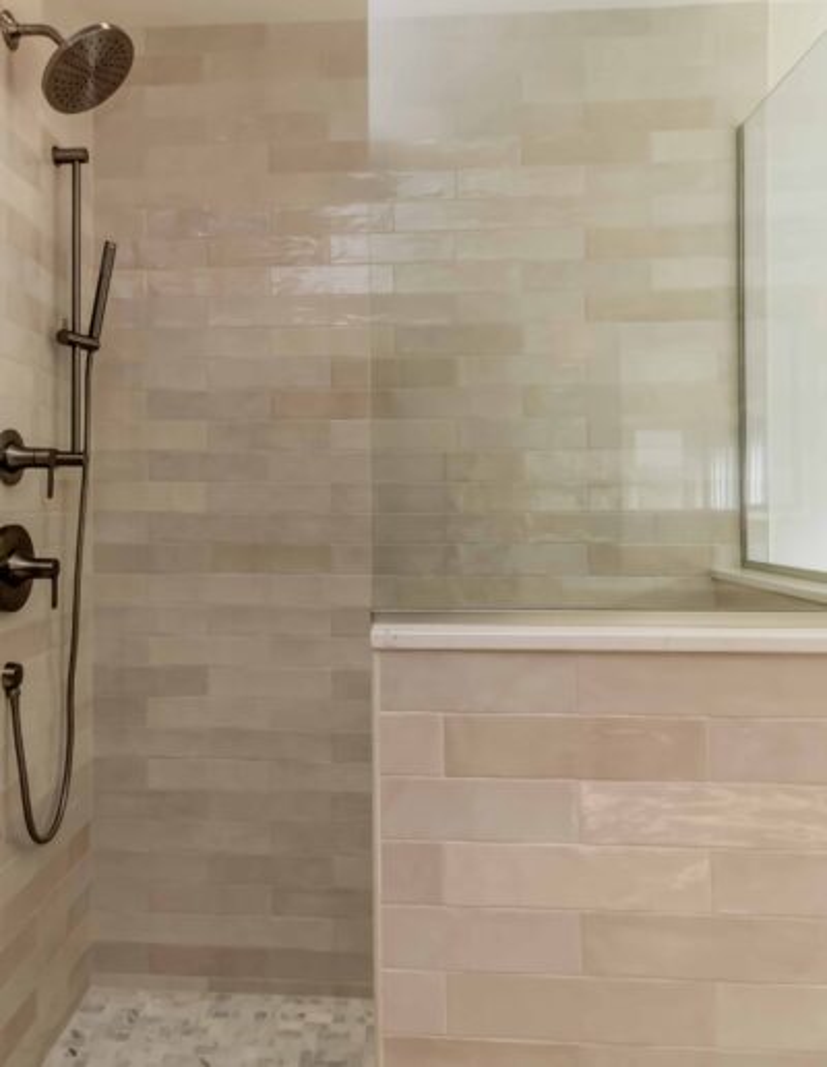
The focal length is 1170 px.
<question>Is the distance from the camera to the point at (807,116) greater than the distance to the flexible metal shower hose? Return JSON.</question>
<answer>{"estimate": false}</answer>
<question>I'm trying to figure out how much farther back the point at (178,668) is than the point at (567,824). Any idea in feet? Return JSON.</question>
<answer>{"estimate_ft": 3.3}</answer>
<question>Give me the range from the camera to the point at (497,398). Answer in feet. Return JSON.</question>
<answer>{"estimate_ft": 7.4}</answer>
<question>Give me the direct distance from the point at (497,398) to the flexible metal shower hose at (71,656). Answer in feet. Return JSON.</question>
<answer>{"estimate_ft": 3.9}</answer>
